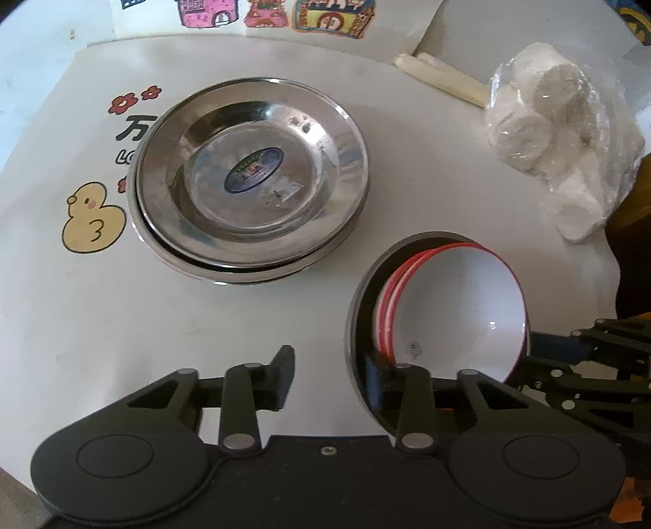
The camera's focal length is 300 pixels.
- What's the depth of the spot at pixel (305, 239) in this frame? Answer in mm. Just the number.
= 180
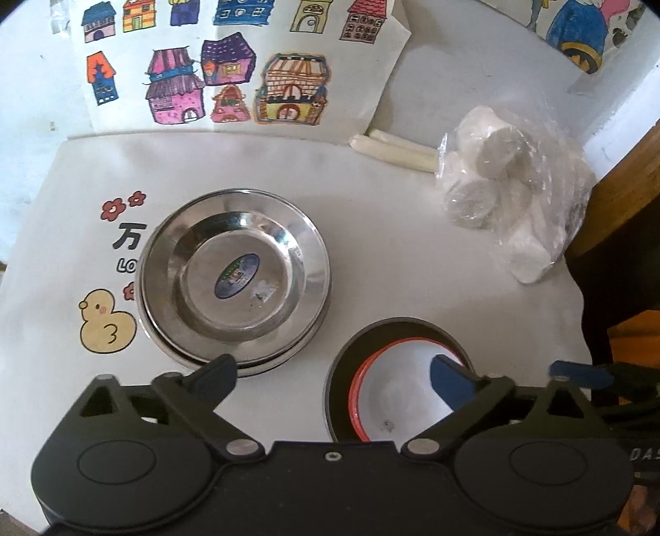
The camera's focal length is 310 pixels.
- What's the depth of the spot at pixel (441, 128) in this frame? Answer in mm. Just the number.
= 344
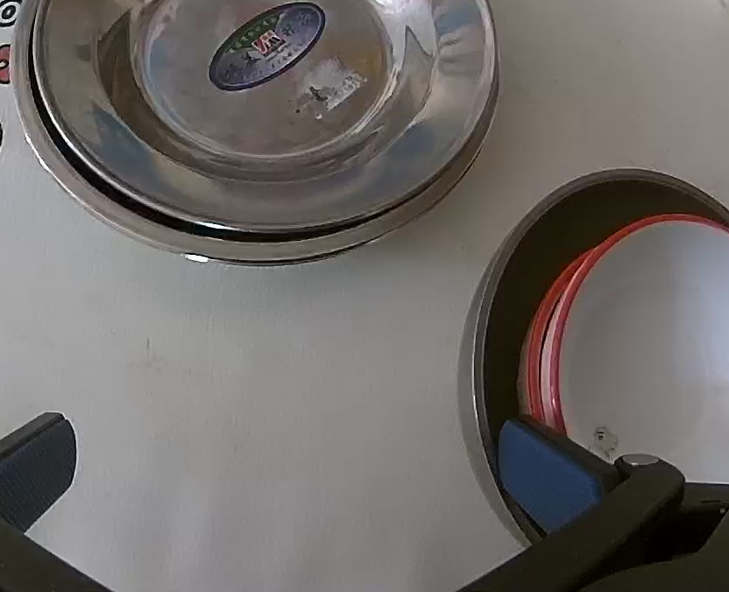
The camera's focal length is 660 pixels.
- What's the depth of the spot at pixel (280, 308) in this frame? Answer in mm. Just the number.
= 208
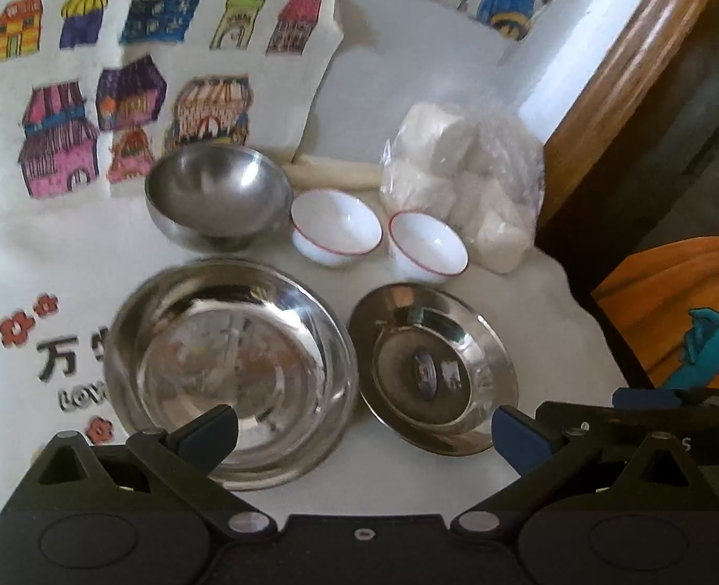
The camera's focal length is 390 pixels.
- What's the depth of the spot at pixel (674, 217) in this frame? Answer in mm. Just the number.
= 525
